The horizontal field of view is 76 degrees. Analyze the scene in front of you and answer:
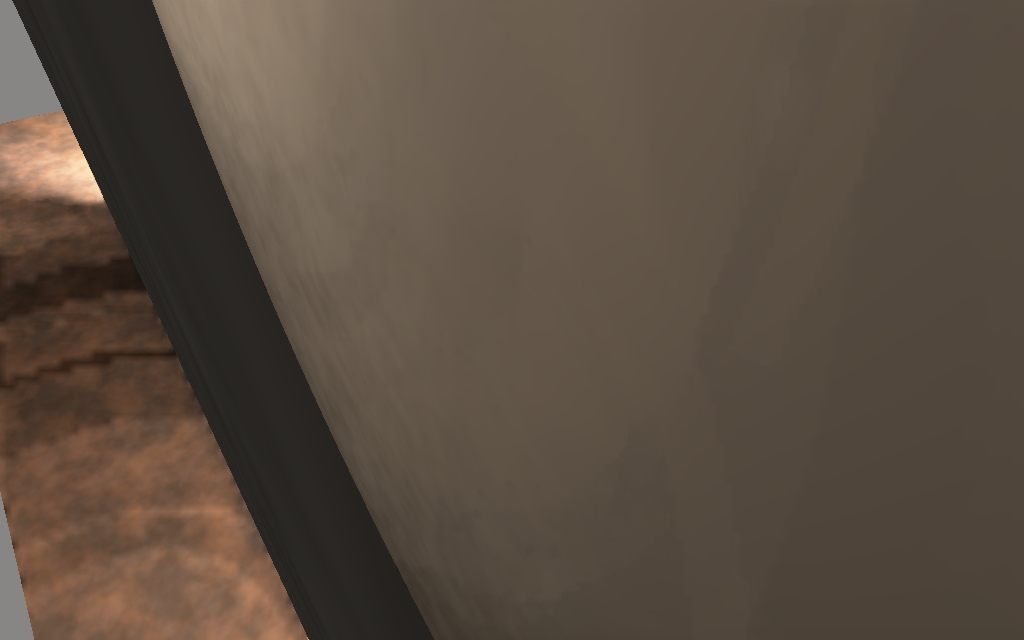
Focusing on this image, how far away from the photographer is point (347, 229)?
0.431 m

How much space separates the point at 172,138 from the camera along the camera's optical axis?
0.077 feet

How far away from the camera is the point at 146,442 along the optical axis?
68.56 inches

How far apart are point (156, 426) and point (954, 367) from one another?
6.456 ft

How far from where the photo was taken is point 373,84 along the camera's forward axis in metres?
0.307

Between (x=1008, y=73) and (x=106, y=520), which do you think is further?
(x=106, y=520)

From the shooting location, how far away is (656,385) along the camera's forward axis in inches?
8.38

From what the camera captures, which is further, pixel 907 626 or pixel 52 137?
pixel 52 137

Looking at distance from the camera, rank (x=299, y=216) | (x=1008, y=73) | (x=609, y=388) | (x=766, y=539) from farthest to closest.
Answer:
(x=299, y=216) → (x=609, y=388) → (x=766, y=539) → (x=1008, y=73)

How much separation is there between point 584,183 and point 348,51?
175mm

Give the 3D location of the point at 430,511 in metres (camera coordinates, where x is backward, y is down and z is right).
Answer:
(-0.544, 0.158, -0.067)

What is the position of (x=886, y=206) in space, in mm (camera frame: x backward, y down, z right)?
(-127, -22, 72)

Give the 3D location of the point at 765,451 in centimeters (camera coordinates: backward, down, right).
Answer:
(-18.2, 3.6, 7.0)

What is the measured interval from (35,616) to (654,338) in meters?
1.769

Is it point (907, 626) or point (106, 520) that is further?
point (106, 520)

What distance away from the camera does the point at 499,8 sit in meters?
0.205

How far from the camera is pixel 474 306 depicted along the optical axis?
309mm

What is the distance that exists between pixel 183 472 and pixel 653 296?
178.6cm

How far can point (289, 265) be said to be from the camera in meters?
0.639

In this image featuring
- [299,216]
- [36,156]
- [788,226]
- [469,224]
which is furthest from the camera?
[36,156]

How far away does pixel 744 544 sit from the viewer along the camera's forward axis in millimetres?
206

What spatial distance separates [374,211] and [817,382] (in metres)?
0.275

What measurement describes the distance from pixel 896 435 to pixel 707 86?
8.9 cm
